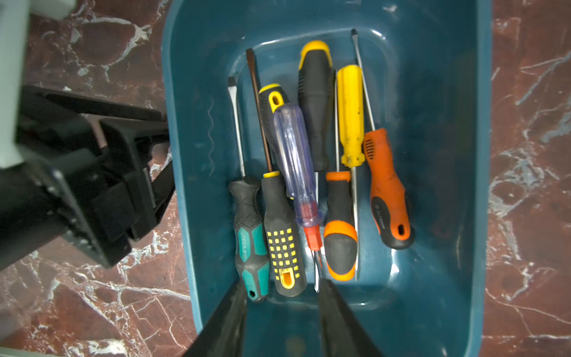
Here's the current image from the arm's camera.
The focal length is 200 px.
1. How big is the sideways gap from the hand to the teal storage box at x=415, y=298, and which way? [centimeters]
right 9.9 cm
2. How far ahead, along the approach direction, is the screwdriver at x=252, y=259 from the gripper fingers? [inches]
~2.1 in
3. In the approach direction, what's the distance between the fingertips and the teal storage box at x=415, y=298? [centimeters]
~3.3 cm
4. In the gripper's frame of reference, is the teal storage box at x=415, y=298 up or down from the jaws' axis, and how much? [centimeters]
down 5.4 cm
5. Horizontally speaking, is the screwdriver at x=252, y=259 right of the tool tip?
no
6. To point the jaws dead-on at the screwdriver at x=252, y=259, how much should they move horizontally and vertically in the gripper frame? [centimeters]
left 2.3 cm / down 4.0 cm
